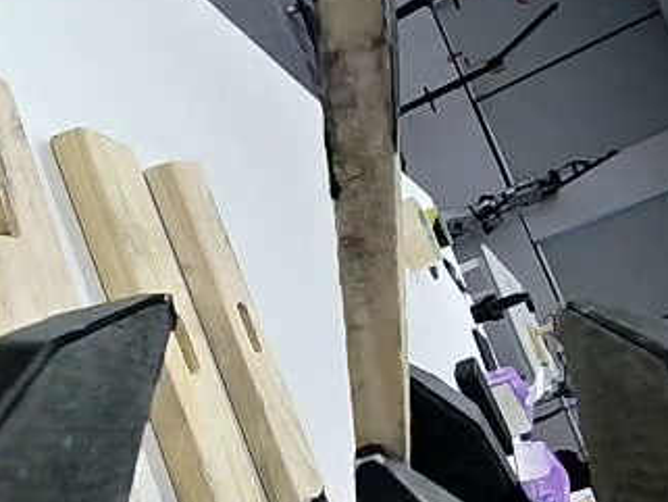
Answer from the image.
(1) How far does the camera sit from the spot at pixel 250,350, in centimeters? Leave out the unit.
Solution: 36.0
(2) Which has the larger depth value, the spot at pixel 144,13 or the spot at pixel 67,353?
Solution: spot at pixel 144,13
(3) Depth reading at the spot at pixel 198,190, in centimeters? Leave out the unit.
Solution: 38.1
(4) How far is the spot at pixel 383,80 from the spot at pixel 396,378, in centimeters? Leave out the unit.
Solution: 6.0
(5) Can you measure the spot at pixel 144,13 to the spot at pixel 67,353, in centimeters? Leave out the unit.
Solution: 44.5
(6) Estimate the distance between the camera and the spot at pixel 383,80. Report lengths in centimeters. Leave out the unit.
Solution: 10.9
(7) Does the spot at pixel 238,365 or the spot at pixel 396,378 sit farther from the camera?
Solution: spot at pixel 238,365
